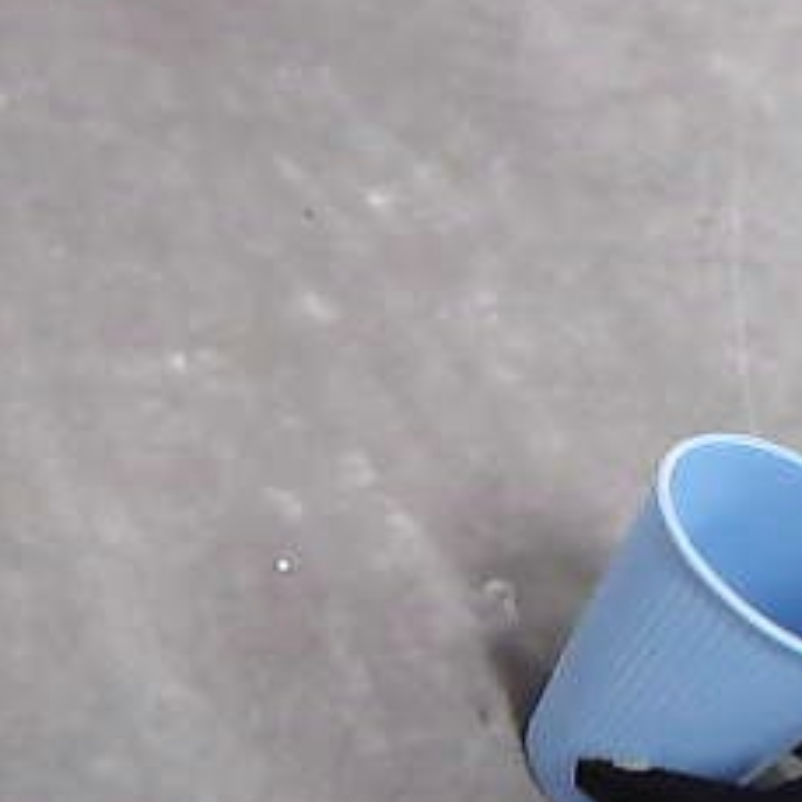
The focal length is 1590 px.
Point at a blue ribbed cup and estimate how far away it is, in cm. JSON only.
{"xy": [660, 677], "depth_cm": 41.5}
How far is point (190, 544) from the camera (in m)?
0.479
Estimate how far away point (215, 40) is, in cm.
67.5
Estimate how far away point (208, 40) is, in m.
0.674
